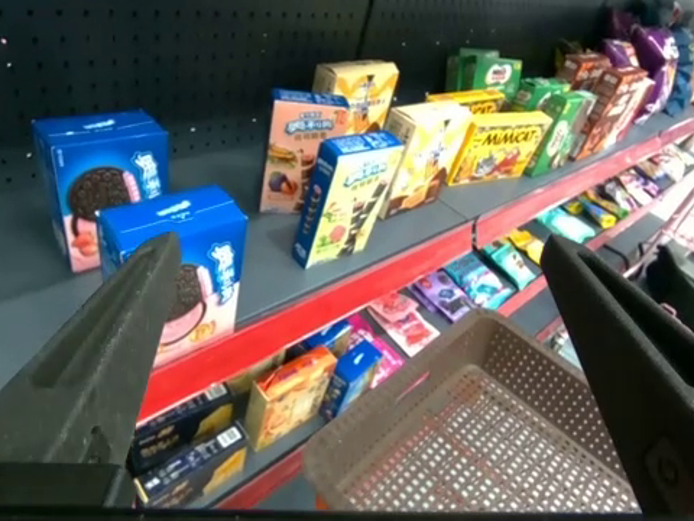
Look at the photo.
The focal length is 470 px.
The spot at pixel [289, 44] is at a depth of 675 mm.
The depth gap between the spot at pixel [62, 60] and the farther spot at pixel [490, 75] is 427 mm.
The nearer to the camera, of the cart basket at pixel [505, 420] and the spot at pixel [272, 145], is the spot at pixel [272, 145].
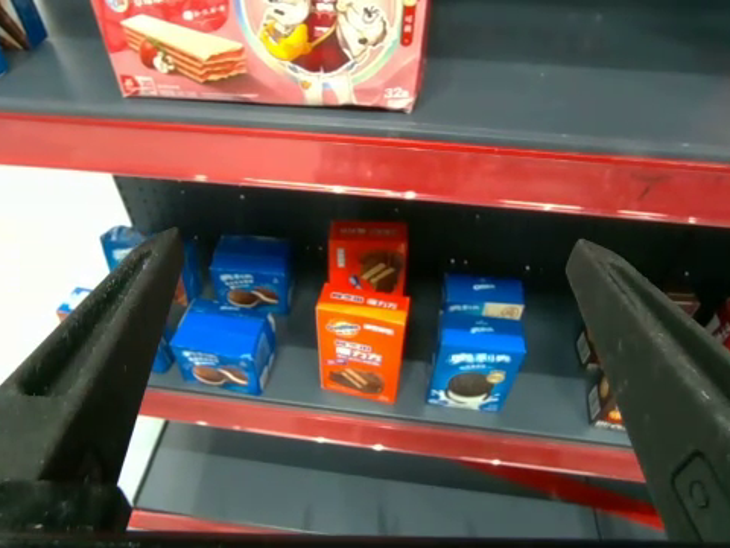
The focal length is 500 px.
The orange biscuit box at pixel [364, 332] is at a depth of 582 mm.
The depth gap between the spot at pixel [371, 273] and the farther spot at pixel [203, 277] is 136 mm.
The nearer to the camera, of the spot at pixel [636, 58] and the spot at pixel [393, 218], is the spot at pixel [636, 58].
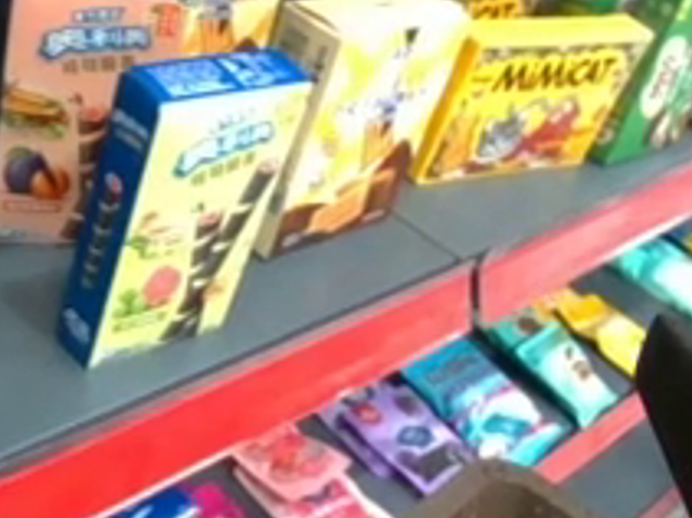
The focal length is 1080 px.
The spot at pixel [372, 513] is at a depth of 1119 mm.
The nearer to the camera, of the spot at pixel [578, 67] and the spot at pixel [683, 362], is the spot at pixel [683, 362].
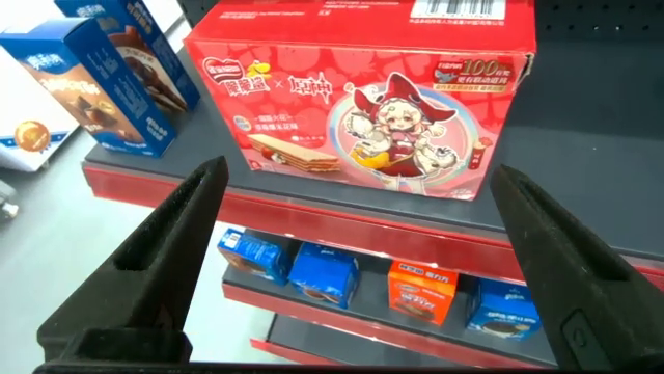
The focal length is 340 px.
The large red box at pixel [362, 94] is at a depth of 232 mm.
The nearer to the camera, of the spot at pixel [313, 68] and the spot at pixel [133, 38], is the spot at pixel [313, 68].
